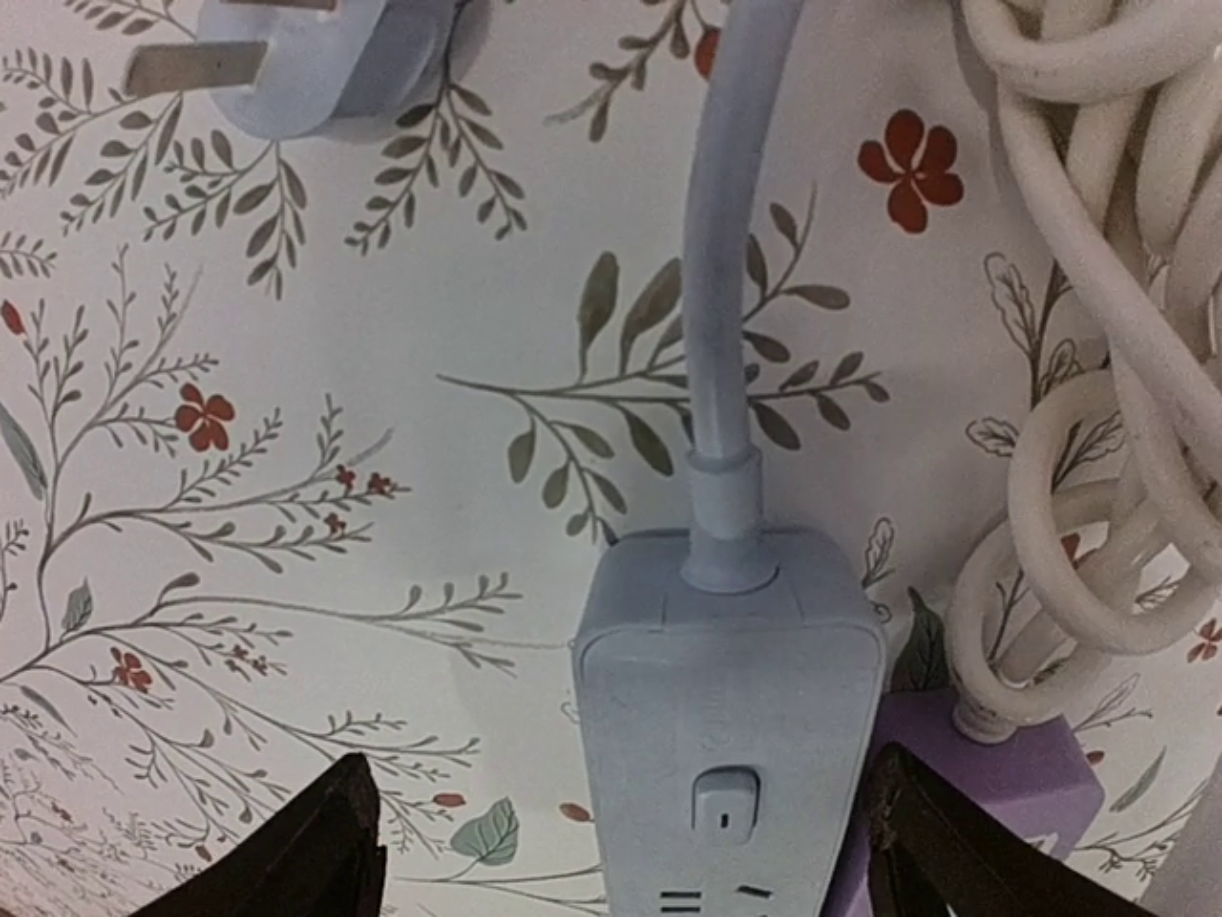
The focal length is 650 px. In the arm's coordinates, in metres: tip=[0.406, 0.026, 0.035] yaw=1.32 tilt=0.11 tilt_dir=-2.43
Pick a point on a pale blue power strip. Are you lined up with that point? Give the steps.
Pale blue power strip: pixel (736, 707)
Where the gripper would land: (621, 790)
Offset right in the picture ≈ 0.017 m
Offset up in the picture ≈ 0.019 m
Picture right, in the arm's axes = (cos(yaw), sin(yaw)) = (cos(1.32), sin(1.32)) = (0.248, 0.969)
Picture up, in the arm's axes = (-sin(yaw), cos(yaw)) = (-0.969, 0.248)
Move = offset right × picture right + offset up × picture up = 0.017 × (0.248, 0.969) + 0.019 × (-0.969, 0.248) = (-0.014, 0.021) m
New position = tip + move = (0.406, 0.026) + (-0.014, 0.021) = (0.392, 0.047) m
Distance to move = √((-0.014)² + 0.021²) = 0.025 m
Lined up (within 0.02 m)? 0.025 ≥ 0.02, so no
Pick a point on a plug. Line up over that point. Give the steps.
Plug: pixel (317, 58)
Where the gripper would land: (621, 790)
Offset right in the picture ≈ -0.035 m
Offset up in the picture ≈ 0.106 m
Picture right, in the arm's axes = (cos(yaw), sin(yaw)) = (cos(1.32), sin(1.32)) = (0.248, 0.969)
Picture up, in the arm's axes = (-sin(yaw), cos(yaw)) = (-0.969, 0.248)
Move = offset right × picture right + offset up × picture up = -0.035 × (0.248, 0.969) + 0.106 × (-0.969, 0.248) = (-0.111, -0.008) m
New position = tip + move = (0.406, 0.026) + (-0.111, -0.008) = (0.295, 0.018) m
Distance to move = √((-0.111)² + (-0.008)²) = 0.111 m
Lined up already (within 0.02 m)? 0.111 ≥ 0.02, so no
